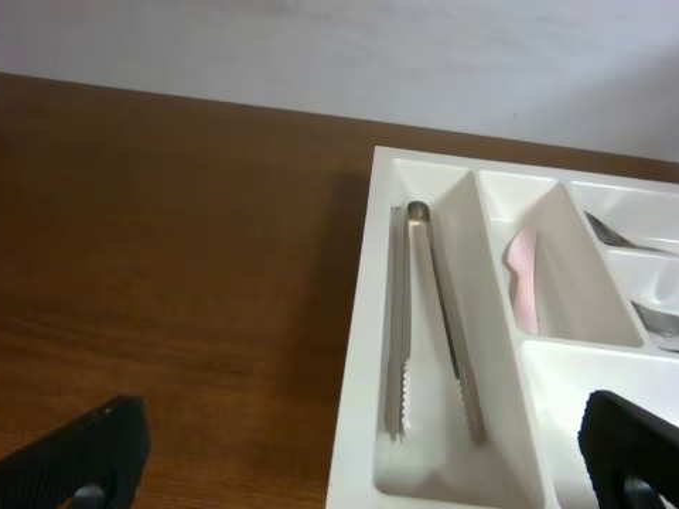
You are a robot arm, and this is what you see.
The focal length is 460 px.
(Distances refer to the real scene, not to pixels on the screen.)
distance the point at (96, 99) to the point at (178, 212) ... 29.3 centimeters
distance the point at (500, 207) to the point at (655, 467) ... 37.0 centimeters
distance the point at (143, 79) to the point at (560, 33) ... 52.0 centimeters
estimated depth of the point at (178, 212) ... 41.3 centimeters
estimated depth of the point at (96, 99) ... 59.5 centimeters
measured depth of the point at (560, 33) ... 50.1 centimeters
